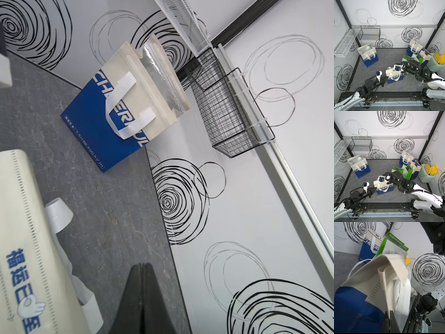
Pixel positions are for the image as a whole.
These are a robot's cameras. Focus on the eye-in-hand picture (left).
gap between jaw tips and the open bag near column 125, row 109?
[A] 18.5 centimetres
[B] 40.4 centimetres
B
